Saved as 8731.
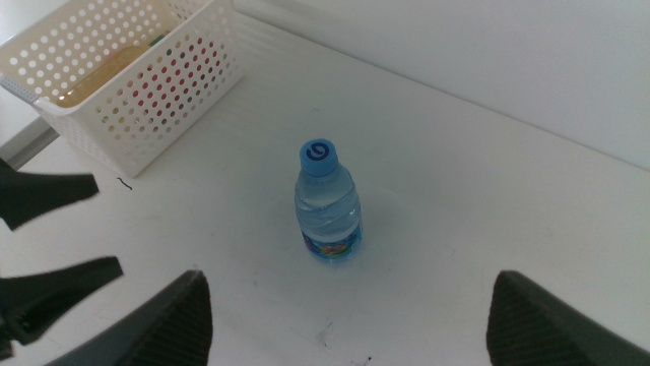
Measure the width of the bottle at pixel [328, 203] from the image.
Around 5.9 cm.

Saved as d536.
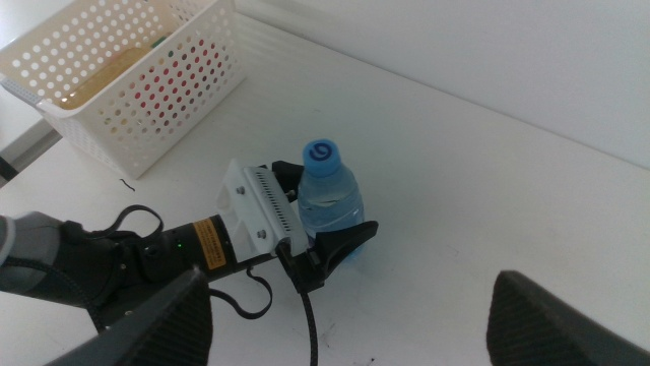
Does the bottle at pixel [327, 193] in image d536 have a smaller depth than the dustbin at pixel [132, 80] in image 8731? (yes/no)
Yes.

